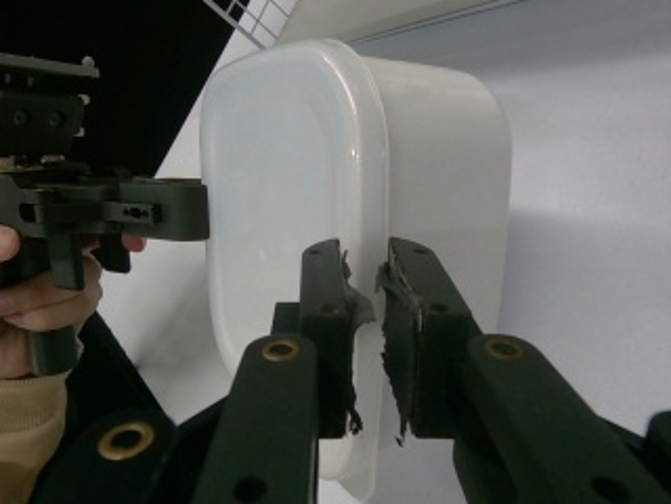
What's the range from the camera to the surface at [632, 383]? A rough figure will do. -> approximately 137mm
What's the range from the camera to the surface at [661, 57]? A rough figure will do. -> approximately 171mm
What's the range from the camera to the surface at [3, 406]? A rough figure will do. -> approximately 254mm
